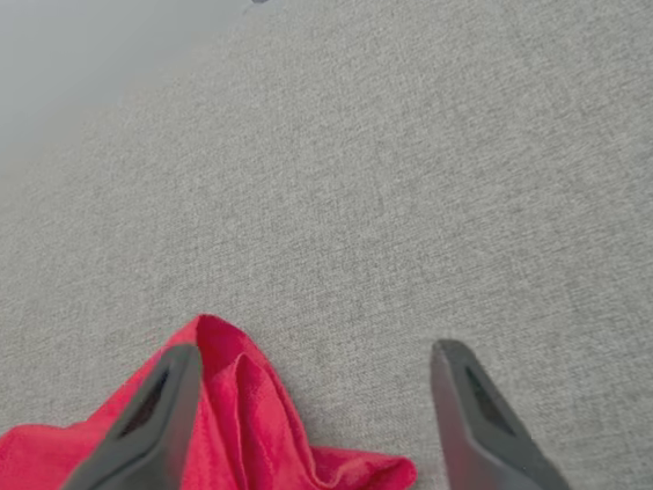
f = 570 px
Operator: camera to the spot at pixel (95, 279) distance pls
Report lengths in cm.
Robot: Approximately 27.2 cm.
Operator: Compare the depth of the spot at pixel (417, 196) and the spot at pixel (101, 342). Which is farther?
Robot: The spot at pixel (101, 342), by depth.
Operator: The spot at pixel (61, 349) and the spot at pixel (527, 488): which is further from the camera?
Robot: The spot at pixel (61, 349) is the farther one.
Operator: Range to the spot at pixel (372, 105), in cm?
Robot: Depth: 24.6 cm.
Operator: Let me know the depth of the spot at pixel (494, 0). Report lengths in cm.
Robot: Around 24.9 cm.
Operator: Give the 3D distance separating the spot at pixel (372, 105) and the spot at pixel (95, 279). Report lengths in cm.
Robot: Straight line: 15.2 cm.
